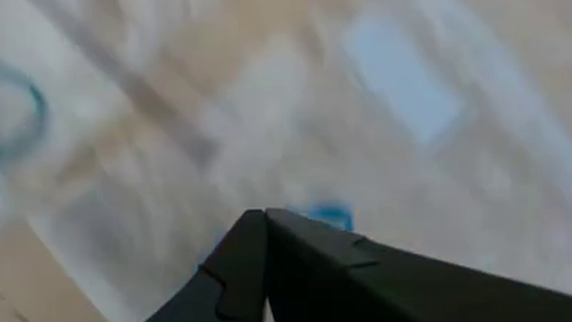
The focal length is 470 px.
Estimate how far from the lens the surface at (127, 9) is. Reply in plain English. It's roughly 0.146 m from the lens.
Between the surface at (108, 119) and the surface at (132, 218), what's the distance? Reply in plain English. approx 0.032 m
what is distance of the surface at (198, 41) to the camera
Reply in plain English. Depth: 0.150 m.
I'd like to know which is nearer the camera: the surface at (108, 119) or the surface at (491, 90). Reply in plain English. The surface at (108, 119) is nearer the lens.
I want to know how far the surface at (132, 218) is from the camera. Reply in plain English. 0.143 m or so.
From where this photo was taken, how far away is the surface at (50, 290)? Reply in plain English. It's roughly 0.136 m from the lens.
